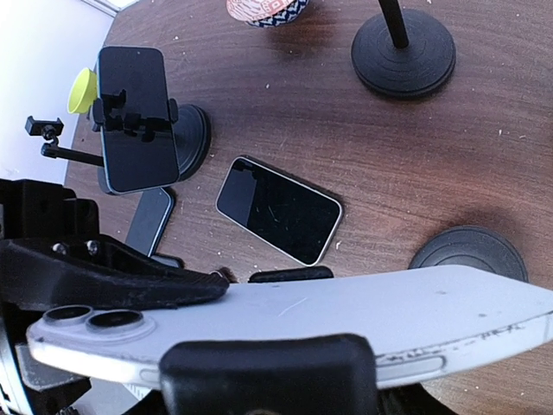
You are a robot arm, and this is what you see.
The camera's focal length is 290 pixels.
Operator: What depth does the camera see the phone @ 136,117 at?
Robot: 24.2cm.
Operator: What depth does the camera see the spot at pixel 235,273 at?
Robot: 33.8cm.
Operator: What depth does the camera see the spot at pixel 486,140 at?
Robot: 22.3cm.
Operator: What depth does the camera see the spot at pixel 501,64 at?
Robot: 21.4cm.
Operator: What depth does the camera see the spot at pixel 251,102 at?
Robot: 35.0cm.
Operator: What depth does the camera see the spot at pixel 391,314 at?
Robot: 6.5cm.
